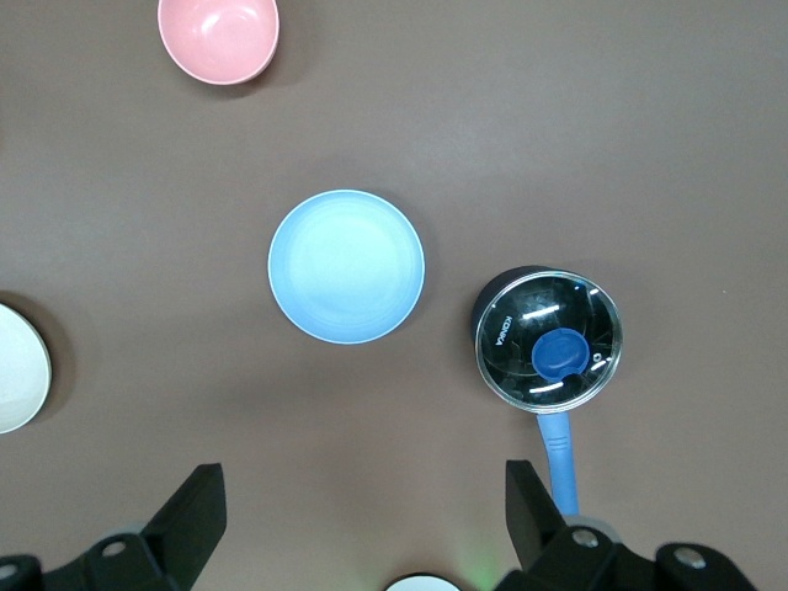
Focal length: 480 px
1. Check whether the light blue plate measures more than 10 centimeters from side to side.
yes
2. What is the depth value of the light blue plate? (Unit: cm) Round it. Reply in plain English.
From the lens, the light blue plate is about 62 centimeters away.
